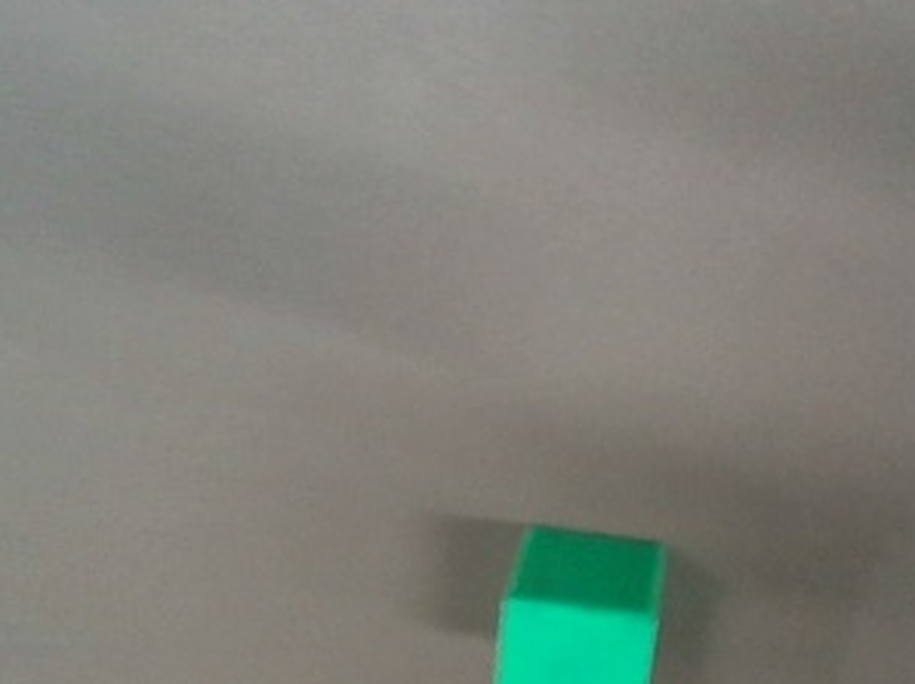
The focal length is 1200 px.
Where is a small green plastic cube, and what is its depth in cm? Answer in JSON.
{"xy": [580, 627], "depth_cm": 26.6}
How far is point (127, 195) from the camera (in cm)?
27.1
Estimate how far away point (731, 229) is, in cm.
26.2
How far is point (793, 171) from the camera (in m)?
0.255
